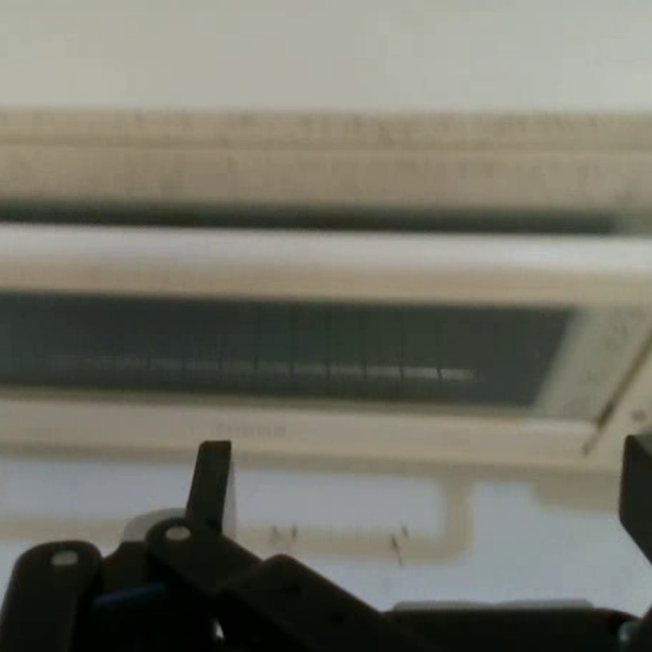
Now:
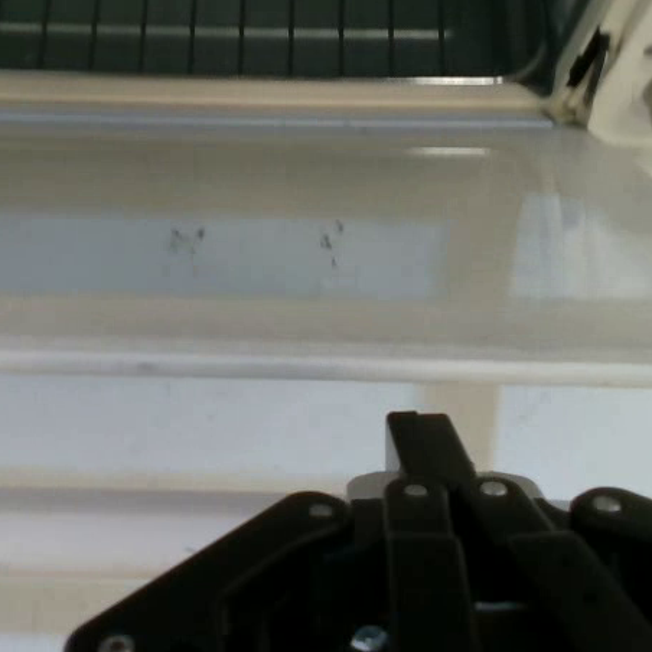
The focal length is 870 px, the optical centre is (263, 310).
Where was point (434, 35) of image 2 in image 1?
[475, 375]
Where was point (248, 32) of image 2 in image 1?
[333, 369]
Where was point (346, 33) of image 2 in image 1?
[407, 372]
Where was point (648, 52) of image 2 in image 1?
[635, 416]
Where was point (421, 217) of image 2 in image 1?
[470, 514]
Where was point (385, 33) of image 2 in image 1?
[437, 373]
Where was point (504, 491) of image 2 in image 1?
on the gripper
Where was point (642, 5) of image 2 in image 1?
[623, 389]
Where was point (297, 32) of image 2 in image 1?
[370, 370]
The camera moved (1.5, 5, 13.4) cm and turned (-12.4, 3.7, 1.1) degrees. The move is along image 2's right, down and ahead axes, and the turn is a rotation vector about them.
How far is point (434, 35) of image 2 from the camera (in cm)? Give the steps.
In image 1: (475, 375)
Lens distortion: small
Corrected for the turn = (475, 375) rotated by (12.4, -3.7, -1.1) degrees = (417, 183)
Disparity in y = 183 - 35 = 148 px
Pixels from centre = 183 - 310 = -127 px
Depth = (focal length × move down - pixels from centre × move ahead) / disparity = (870 × 5 - (-127) × 13.4) / 148 = (4350 - (-1701.8)) / 148 = 6051.8 / 148 = 40.9 cm
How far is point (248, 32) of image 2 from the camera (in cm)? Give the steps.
In image 1: (333, 369)
Lens distortion: small
Corrected for the turn = (333, 369) rotated by (12.4, -3.7, -1.1) degrees = (276, 179)
Disparity in y = 179 - 32 = 147 px
Pixels from centre = 179 - 310 = -131 px
Depth = (focal length × move down - pixels from centre × move ahead) / disparity = (870 × 5 - (-131) × 13.4) / 147 = (4350 - (-1755.4)) / 147 = 6105.4 / 147 = 41.5 cm
